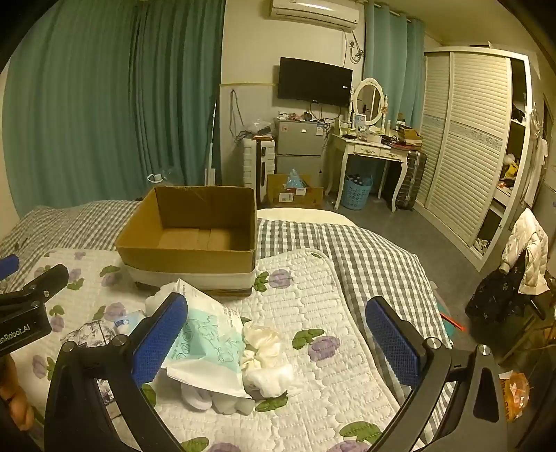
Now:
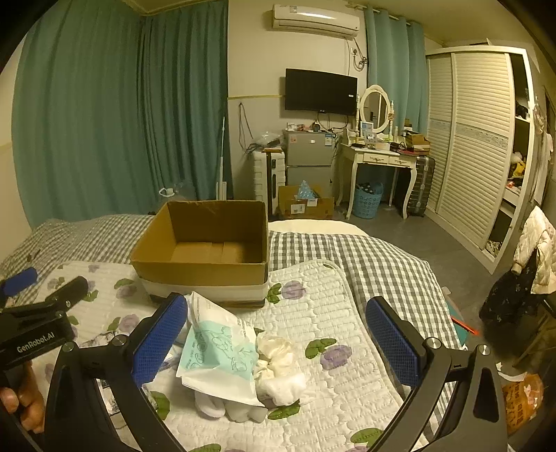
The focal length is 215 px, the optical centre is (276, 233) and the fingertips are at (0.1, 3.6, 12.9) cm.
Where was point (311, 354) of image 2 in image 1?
[298, 344]
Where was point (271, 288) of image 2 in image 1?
[258, 276]
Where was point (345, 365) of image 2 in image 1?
[333, 357]
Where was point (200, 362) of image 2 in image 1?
[186, 353]
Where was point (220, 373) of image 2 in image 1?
[207, 363]
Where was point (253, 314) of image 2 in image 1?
[240, 303]
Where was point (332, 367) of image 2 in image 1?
[320, 358]
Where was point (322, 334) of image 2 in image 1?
[309, 324]
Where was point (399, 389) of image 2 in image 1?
[388, 382]
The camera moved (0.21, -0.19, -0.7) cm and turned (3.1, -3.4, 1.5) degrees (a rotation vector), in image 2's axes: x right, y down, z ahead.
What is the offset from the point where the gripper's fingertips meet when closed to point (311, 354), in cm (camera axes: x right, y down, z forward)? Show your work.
In image 1: (298, 344)
Lens distortion: too large to triangulate
Estimated depth ≈ 27.7 cm
Right of the camera ≈ 5.0 cm
Down from the camera ≈ 17.7 cm
Offset = (right, down, depth) - fingertips = (5.0, 17.7, 27.7) - (0.1, 3.6, 12.9) = (4.9, 14.1, 14.8) cm
If I closed now, would that point be between the fingertips? no
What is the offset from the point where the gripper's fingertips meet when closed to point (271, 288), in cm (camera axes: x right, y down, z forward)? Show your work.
In image 1: (258, 276)
Lens distortion: small
Corrected for the turn = (258, 276) rotated by (-3.1, 3.4, -1.5) degrees = (272, 288)
Disparity in x = 272 - 271 = 1 px, too small to triangulate
Estimated depth ≈ 38.6 cm
Right of the camera ≈ -1.0 cm
Down from the camera ≈ 10.1 cm
Offset = (right, down, depth) - fingertips = (-1.0, 10.1, 38.6) - (0.1, 3.6, 12.9) = (-1.1, 6.5, 25.7) cm
If I closed now, would that point be between the fingertips? no
